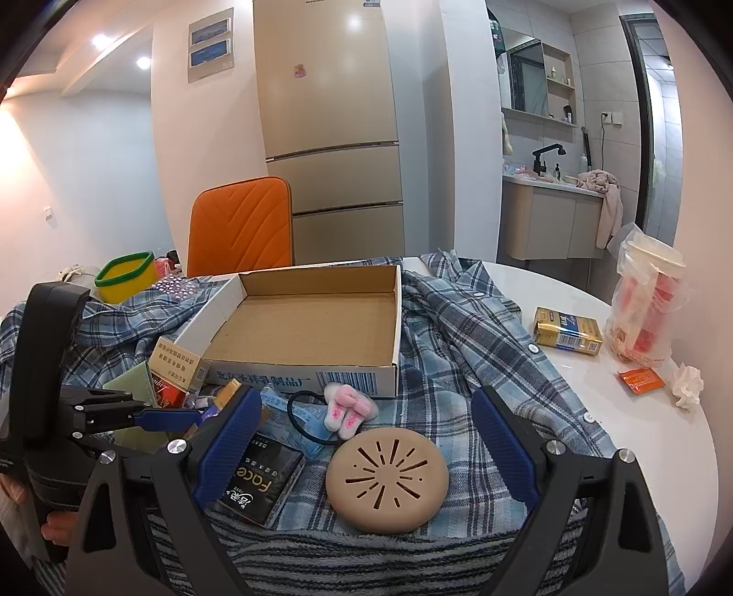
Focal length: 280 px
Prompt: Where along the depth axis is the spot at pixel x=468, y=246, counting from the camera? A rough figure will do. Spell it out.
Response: One thousand two hundred forty-six millimetres.

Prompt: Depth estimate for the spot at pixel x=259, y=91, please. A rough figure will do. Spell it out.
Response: Seven hundred eighty-five millimetres.

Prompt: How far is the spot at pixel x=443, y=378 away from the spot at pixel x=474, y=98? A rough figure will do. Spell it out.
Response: One thousand two hundred seventeen millimetres.

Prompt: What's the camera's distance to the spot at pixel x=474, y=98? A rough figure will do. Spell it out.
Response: Eight hundred eighty-six millimetres.

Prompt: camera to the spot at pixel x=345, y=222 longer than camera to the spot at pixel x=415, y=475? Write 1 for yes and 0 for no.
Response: 1

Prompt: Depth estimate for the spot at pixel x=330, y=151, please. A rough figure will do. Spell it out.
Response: Nine hundred forty-four millimetres.

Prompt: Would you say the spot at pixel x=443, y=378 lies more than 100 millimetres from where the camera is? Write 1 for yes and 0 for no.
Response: 1

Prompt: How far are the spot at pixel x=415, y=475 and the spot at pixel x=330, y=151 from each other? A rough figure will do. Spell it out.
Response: One thousand sixty-seven millimetres.

